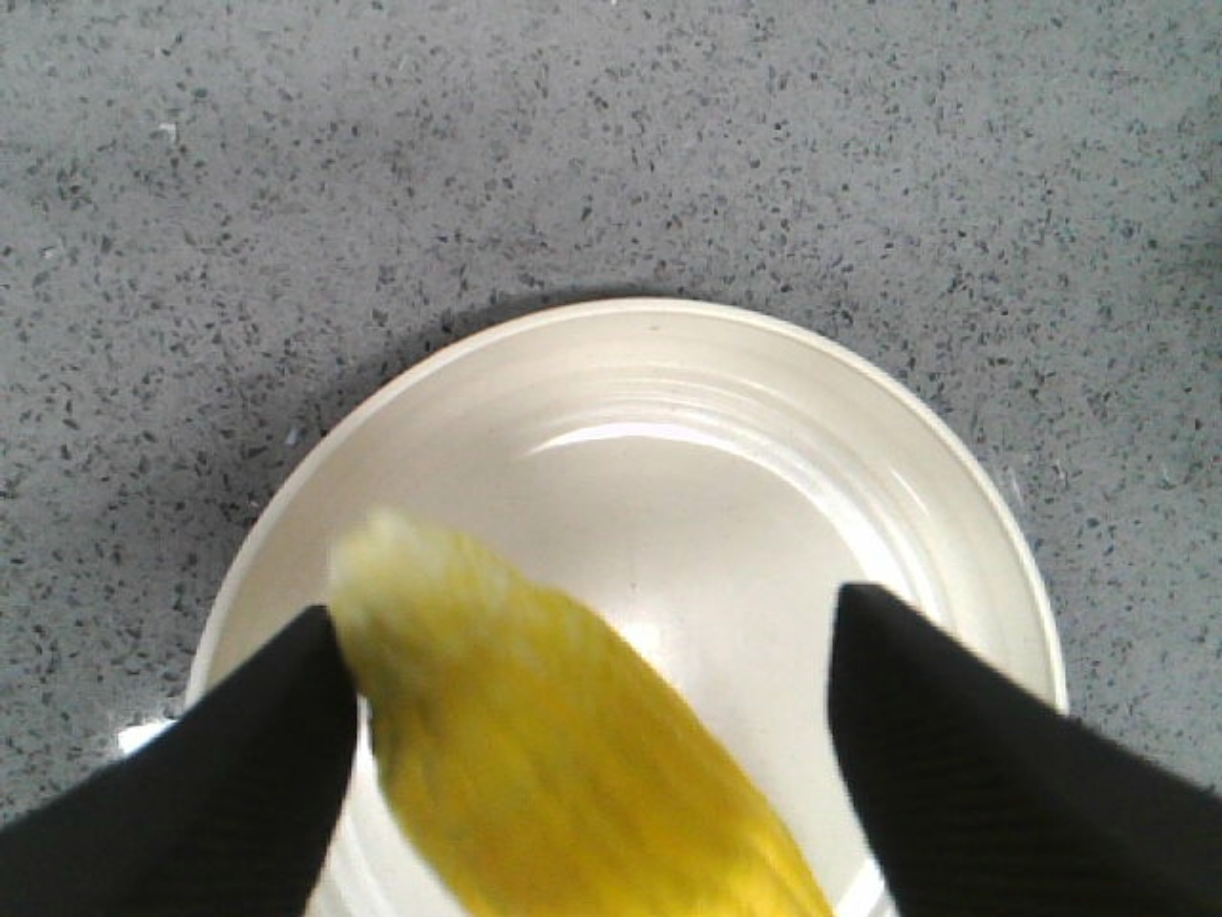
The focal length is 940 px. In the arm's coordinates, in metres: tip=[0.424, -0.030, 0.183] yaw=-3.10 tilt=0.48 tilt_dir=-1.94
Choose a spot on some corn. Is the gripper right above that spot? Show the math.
Corn: at (562, 788)
Where the gripper would land: (574, 641)
Offset right in the image ~ -0.003 m
Offset up in the image ~ -0.018 m
Image right, in the arm's axes = (cos(yaw), sin(yaw)) = (cos(-3.10), sin(-3.10)) = (-0.999, -0.042)
Image up, in the arm's axes = (-sin(yaw), cos(yaw)) = (0.042, -0.999)
Move = offset right * image right + offset up * image up = -0.003 * (-0.999, -0.042) + (-0.018) * (0.042, -0.999) = (0.002, 0.018) m
Goal = tip + move = (0.424, -0.030) + (0.002, 0.018) = (0.426, -0.012) m
Distance to move = sqrt(0.002**2 + 0.018**2) = 0.018 m
Lined up (within 0.02 m)? 0.018 < 0.02, so yes
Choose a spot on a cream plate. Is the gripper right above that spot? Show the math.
Cream plate: at (694, 467)
Where the gripper would land: (574, 641)
Offset right in the image ~ 0.049 m
Offset up in the image ~ 0.025 m
Image right, in the arm's axes = (cos(yaw), sin(yaw)) = (cos(-3.10), sin(-3.10)) = (-0.999, -0.042)
Image up, in the arm's axes = (-sin(yaw), cos(yaw)) = (0.042, -0.999)
Move = offset right * image right + offset up * image up = 0.049 * (-0.999, -0.042) + 0.025 * (0.042, -0.999) = (-0.048, -0.027) m
Goal = tip + move = (0.424, -0.030) + (-0.048, -0.027) = (0.376, -0.057) m
Distance to move = sqrt((-0.048)**2 + (-0.027)**2) = 0.055 m
Lined up (within 0.02 m)? 0.055 >= 0.02, so no
